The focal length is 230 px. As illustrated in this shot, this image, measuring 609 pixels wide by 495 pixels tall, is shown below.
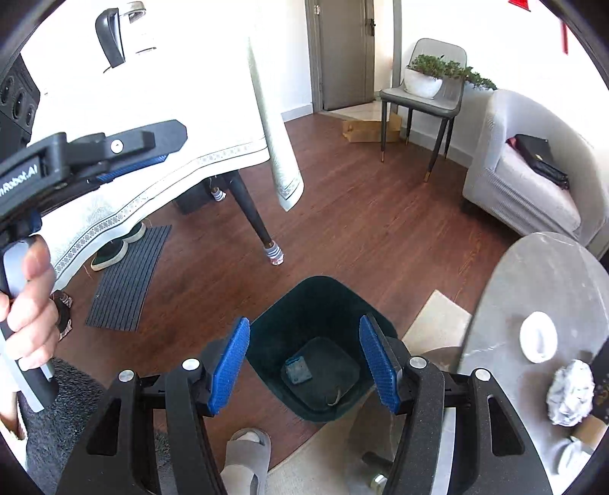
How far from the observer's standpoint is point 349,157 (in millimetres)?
1301

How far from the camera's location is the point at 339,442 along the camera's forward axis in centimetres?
44.9

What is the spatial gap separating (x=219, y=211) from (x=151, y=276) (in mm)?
441

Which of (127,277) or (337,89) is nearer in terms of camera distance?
(127,277)

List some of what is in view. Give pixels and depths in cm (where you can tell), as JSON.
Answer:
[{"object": "sock-footed leg", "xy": [272, 253], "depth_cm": 78.7}, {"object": "crumpled paper ball", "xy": [570, 395]}, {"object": "grey round table", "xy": [533, 289]}, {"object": "small blue-grey scrap", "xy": [298, 369], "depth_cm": 57.1}, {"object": "white tape roll", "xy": [538, 337]}, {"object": "dark green trash bin", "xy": [319, 342], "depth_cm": 63.0}]

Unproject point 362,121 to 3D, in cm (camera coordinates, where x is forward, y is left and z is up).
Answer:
(145.2, -42.4, 97.7)

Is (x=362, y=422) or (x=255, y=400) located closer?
(x=362, y=422)

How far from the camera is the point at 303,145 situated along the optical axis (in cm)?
145.7

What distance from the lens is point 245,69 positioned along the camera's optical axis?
0.307m

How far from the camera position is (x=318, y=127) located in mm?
1678

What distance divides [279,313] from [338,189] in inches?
32.16

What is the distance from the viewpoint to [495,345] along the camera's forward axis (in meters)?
0.112

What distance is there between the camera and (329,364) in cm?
58.8

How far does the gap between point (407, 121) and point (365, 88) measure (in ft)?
3.788

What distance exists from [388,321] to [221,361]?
344 mm

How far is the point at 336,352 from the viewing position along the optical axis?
0.609m

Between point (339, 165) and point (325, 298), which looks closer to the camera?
point (325, 298)

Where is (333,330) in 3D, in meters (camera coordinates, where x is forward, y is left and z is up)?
(0.590, -0.077, -0.194)
